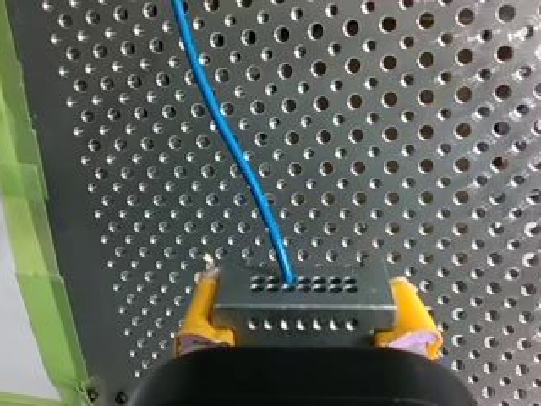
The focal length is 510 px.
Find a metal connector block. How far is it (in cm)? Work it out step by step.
Position in the image: (327, 310)
Edge pixels: (213, 304), (394, 308)
Span in pixels = √((394 - 213)² + (308 - 304)²) = 181 px
Actual span ≈ 3.9 cm
Depth = focal length × actual span / span in pixels = 510 × 3.9 / 181 = 11.0 cm
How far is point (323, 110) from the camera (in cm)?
30.6
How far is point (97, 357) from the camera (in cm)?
42.6
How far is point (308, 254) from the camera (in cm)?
34.3
